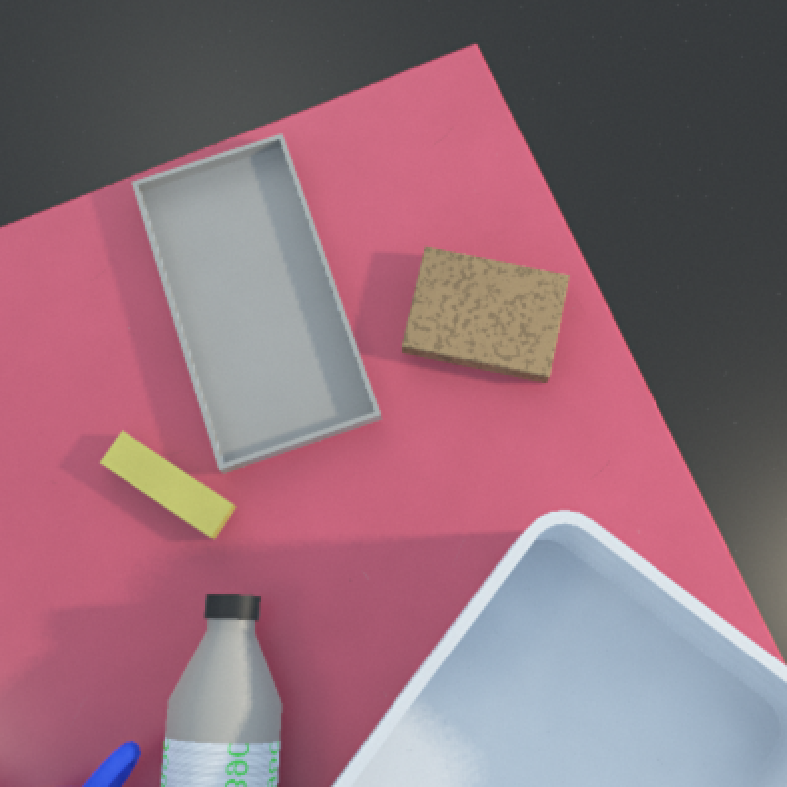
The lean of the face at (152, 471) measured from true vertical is 90°.
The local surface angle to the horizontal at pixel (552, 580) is 0°.
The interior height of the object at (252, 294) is 1 centimeter.
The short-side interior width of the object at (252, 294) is 9 centimeters.
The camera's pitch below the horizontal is 76°.
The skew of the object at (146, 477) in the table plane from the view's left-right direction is 33°.
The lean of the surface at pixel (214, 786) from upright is 85°.
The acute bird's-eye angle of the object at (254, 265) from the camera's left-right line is 71°.
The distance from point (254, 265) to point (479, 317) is 15 centimeters.
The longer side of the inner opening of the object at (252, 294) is 19 centimeters.
